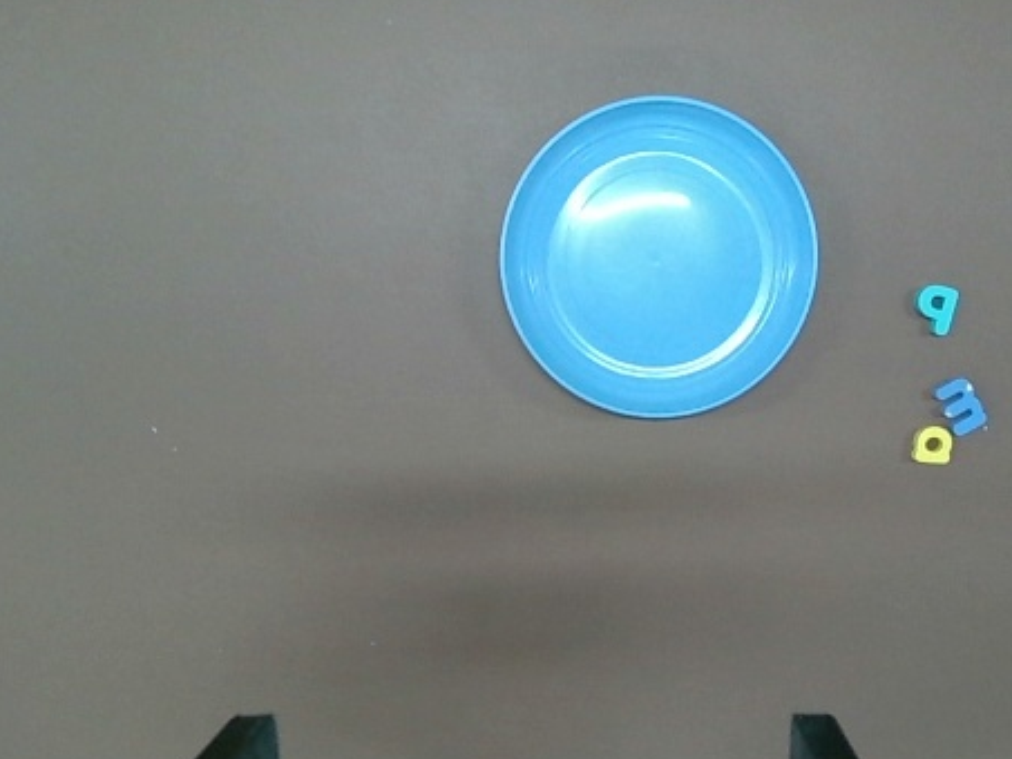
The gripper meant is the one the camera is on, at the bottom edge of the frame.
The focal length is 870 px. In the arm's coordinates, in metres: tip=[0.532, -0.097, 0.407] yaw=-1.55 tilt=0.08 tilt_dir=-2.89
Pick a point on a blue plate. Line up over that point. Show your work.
Blue plate: at (657, 257)
Going straight down, the gripper lands at: (564, 398)
Offset right in the picture ≈ 0.061 m
Offset up in the picture ≈ 0.090 m
Picture right, in the arm's axes = (cos(yaw), sin(yaw)) = (cos(-1.55), sin(-1.55)) = (0.021, -1.000)
Picture up, in the arm's axes = (-sin(yaw), cos(yaw)) = (1.000, 0.021)
Move = offset right * picture right + offset up * picture up = 0.061 * (0.021, -1.000) + 0.090 * (1.000, 0.021) = (0.091, -0.059) m
Goal = tip + move = (0.532, -0.097) + (0.091, -0.059) = (0.623, -0.156) m
Distance to move = sqrt(0.091^2 + (-0.059)^2) = 0.108 m
Lined up to begin with (within 0.02 m)? 0.108 >= 0.02, so no
